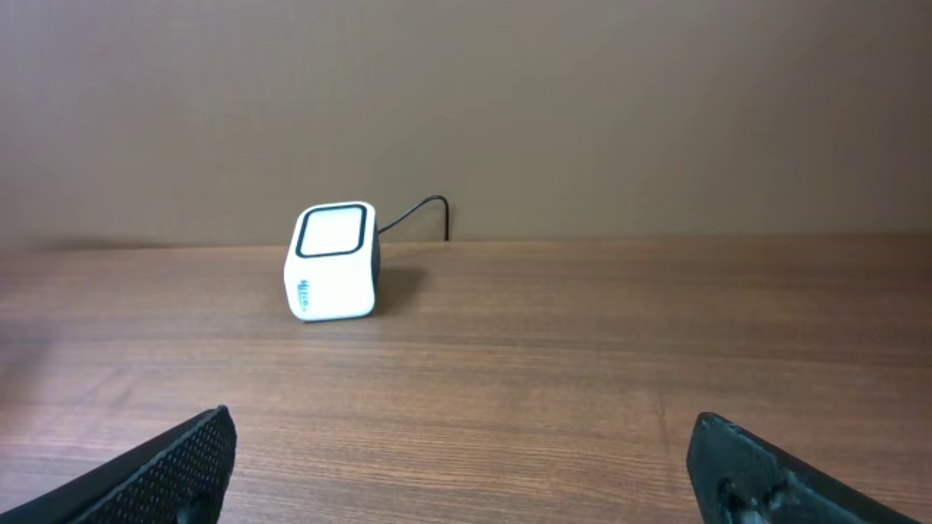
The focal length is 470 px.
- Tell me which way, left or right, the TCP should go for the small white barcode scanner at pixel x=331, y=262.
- Left
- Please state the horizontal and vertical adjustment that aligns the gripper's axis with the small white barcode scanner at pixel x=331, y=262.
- Left 0.132 m, then down 0.126 m
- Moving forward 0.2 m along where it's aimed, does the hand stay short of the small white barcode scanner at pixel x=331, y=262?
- Yes
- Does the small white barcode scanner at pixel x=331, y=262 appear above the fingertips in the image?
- Yes
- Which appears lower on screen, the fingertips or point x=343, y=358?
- The fingertips
